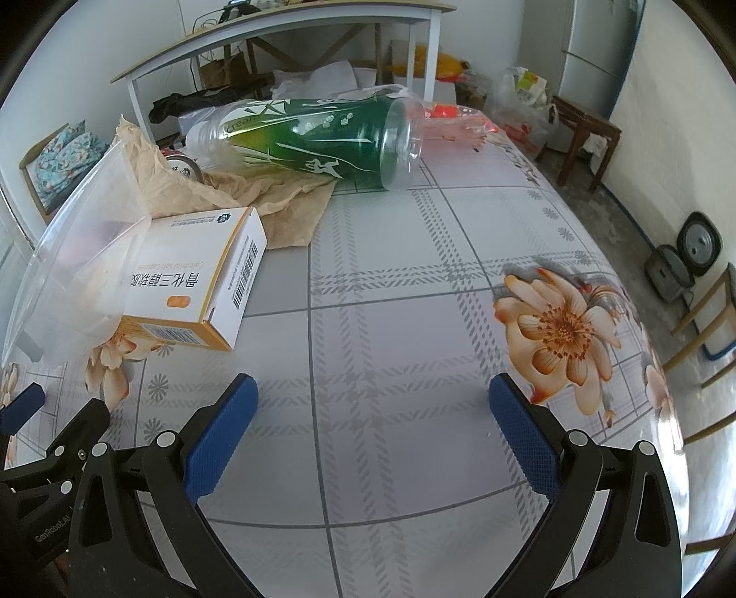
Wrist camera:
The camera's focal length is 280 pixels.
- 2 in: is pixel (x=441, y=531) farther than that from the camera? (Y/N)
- Y
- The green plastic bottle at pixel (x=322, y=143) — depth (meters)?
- Close to 0.163 m.
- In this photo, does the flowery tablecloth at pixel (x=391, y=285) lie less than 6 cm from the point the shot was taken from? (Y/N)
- N
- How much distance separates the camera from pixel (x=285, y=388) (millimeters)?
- Depth: 117 mm.
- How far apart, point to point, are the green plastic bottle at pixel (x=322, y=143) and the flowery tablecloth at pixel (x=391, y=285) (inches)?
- About 4.2 in apart.
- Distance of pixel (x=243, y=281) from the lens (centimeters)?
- 13.1 cm or so.
